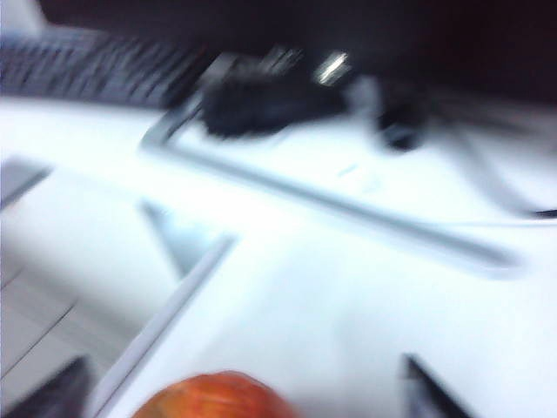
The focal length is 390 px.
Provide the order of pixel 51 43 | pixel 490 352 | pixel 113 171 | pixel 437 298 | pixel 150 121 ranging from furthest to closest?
pixel 51 43
pixel 150 121
pixel 113 171
pixel 437 298
pixel 490 352

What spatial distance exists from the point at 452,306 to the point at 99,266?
22.6 cm

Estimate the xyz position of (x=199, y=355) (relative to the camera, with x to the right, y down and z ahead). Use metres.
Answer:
(-0.046, 0.081, 0.218)

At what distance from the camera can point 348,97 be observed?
1.153ft

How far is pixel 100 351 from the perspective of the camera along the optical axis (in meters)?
0.225

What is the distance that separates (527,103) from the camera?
0.219m

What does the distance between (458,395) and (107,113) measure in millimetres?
416

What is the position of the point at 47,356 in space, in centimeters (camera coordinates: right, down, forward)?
(-13.4, 8.4, 22.5)

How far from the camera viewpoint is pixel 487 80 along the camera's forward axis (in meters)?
0.220

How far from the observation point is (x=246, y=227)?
28.8cm

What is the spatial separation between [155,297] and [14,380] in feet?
0.276

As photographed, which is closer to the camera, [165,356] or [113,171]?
[165,356]

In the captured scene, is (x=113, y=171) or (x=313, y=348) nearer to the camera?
(x=313, y=348)

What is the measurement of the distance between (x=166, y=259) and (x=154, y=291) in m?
0.025

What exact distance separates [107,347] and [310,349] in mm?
115

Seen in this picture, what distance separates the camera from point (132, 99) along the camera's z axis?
40.4 cm

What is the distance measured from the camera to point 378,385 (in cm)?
19.7

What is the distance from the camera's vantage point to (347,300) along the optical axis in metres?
0.235

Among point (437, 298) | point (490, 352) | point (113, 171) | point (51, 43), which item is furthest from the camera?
point (51, 43)

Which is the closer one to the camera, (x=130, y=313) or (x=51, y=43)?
(x=130, y=313)

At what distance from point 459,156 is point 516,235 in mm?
87

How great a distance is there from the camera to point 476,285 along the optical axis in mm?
234

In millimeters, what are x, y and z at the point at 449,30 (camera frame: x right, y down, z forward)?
(88, -94, 211)
